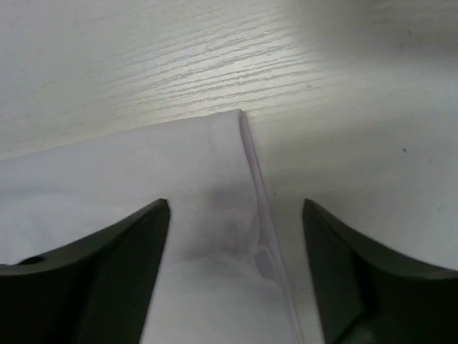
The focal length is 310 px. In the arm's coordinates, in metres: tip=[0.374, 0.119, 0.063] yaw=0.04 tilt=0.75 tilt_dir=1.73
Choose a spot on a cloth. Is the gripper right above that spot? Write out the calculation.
Cloth: at (221, 302)
Going straight down, the gripper lands at: (247, 189)
Error right in the picture: about -0.018 m
Error up in the picture: about -0.081 m
Picture right, in the arm's axes = (cos(yaw), sin(yaw)) = (cos(0.04), sin(0.04)) = (0.999, 0.040)
Picture up, in the arm's axes = (-sin(yaw), cos(yaw)) = (-0.040, 0.999)
Move = error right * picture right + error up * picture up = -0.018 * (0.999, 0.040) + (-0.081) * (-0.040, 0.999) = (-0.015, -0.082) m
Target = tip + move = (0.374, 0.119) + (-0.015, -0.082) = (0.359, 0.037) m
Length of the move = sqrt((-0.015)^2 + (-0.082)^2) = 0.083 m
Lined up (within 0.02 m)? 0.083 >= 0.02, so no
